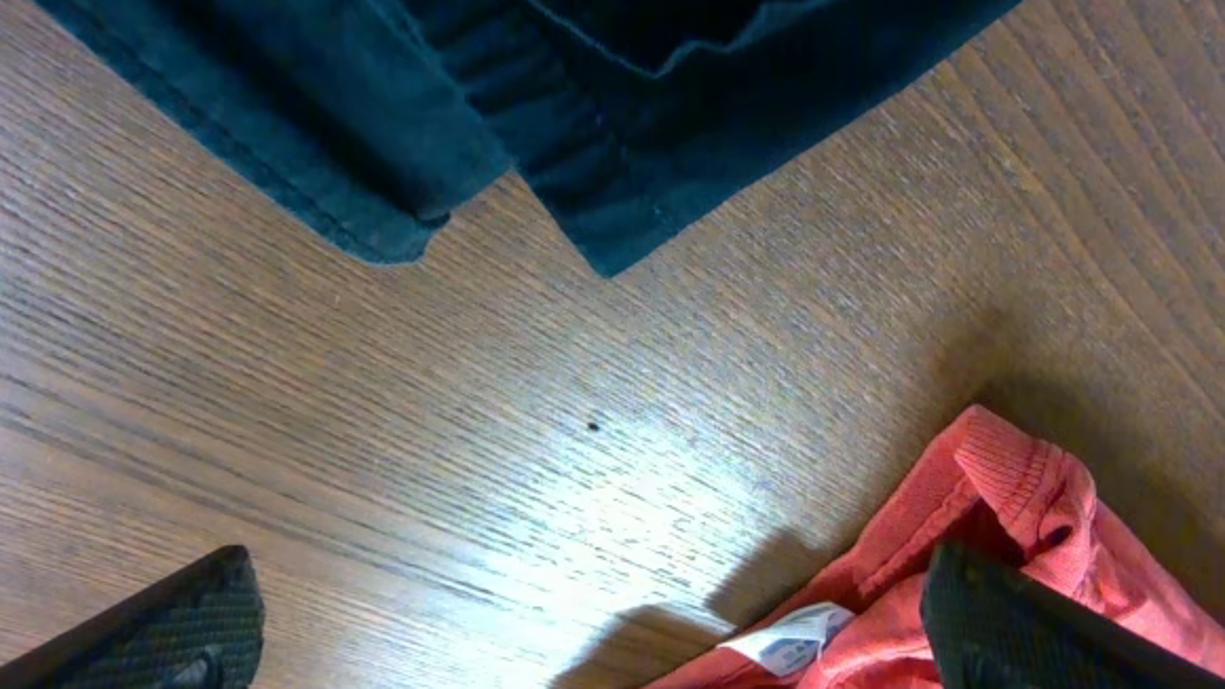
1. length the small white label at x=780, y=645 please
approximately 3.3 centimetres
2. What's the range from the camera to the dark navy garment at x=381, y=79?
approximately 9.0 centimetres
